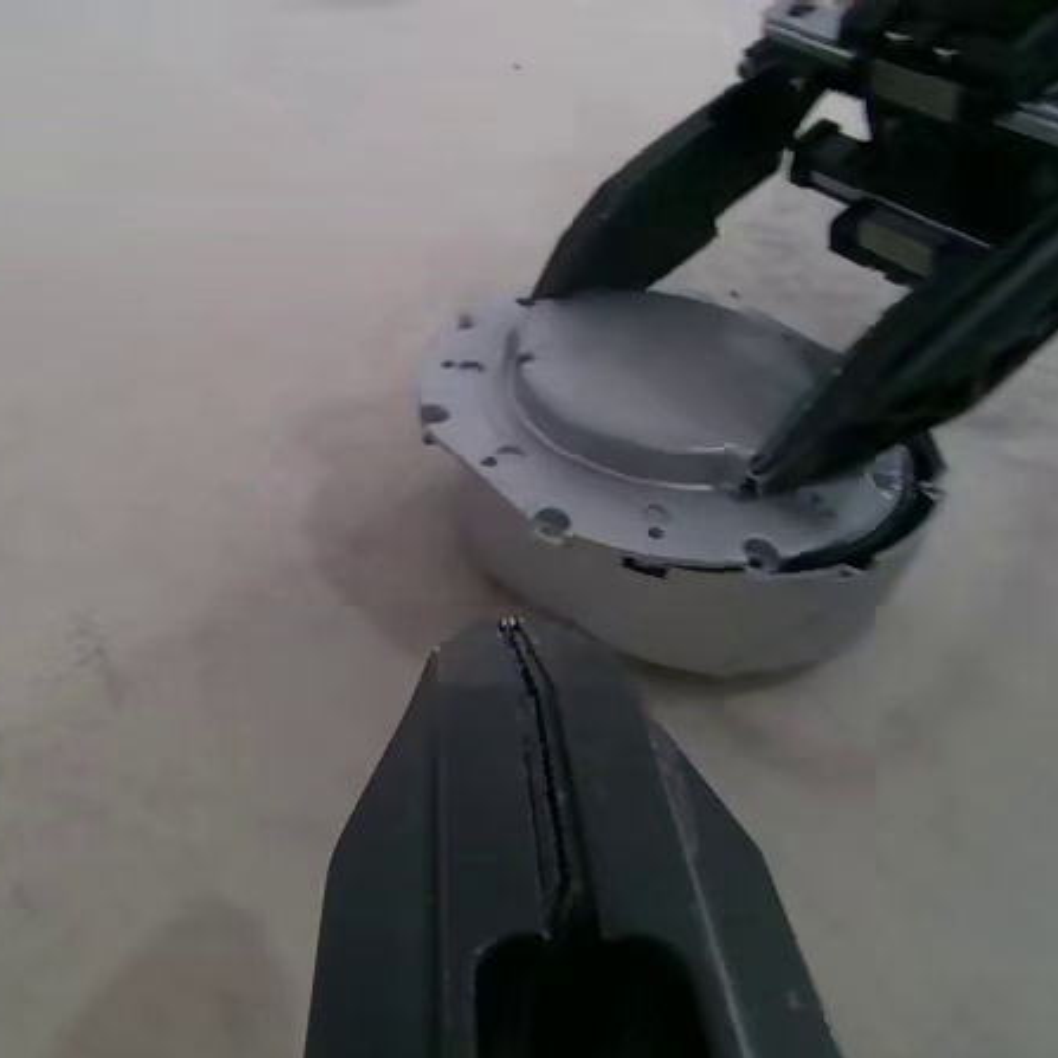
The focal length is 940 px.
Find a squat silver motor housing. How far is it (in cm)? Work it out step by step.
Location: (602, 420)
Edge pixels: (430, 352), (893, 584)
Apparent size = sqrt((893 - 430)^2 + (584 - 352)^2) = 518 px
Physical size: about 10.0 cm
Distance from the camera = focal length * physical size / apparent size = 940 * 10.0 / 518 = 18.1 cm
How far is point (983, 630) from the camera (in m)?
0.175
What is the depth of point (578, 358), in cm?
18.6
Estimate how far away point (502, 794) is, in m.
0.065
